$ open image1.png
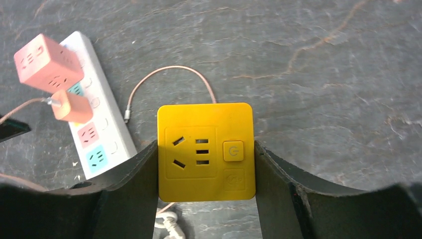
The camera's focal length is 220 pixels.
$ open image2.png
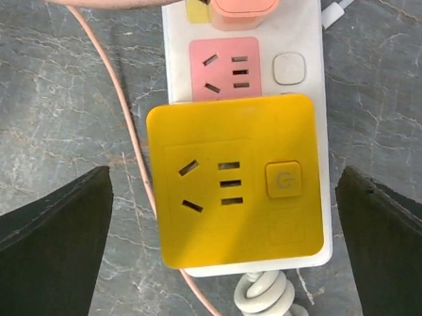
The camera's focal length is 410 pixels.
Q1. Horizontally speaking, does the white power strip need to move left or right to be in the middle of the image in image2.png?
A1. left

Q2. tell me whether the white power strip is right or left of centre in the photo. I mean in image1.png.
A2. left

